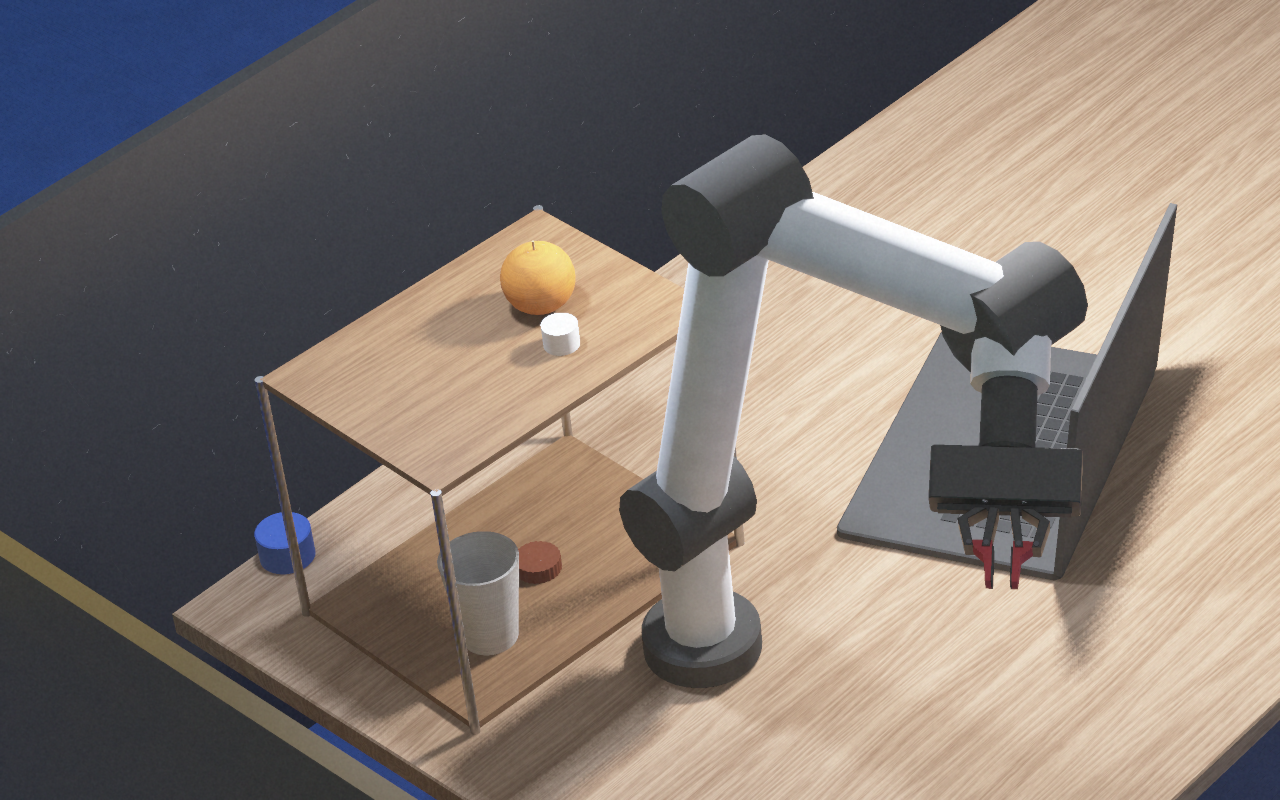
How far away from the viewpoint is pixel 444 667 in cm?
338.4

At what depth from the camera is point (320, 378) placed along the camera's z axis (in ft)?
10.768

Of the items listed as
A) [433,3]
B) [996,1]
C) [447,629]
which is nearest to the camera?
[447,629]

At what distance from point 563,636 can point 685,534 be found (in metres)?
0.251

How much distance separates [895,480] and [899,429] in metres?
0.083

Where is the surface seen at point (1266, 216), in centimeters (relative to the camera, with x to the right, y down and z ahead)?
(70.8, -20.7, 386.2)

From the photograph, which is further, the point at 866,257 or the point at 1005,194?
the point at 1005,194

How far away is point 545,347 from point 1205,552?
27.75 inches

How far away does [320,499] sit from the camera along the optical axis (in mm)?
4081

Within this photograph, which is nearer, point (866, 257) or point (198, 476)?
point (866, 257)

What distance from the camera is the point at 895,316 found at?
377.8cm

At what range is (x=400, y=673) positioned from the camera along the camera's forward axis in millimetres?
3383

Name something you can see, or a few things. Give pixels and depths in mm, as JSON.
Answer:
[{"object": "cylinder", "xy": [278, 543], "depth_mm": 3511}]

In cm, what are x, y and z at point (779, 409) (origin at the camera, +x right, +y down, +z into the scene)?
(15.0, 1.0, 366.9)

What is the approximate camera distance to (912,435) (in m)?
3.595

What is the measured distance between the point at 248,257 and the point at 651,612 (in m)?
0.734

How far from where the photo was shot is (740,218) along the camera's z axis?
289.7cm

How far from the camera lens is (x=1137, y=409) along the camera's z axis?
141.91 inches
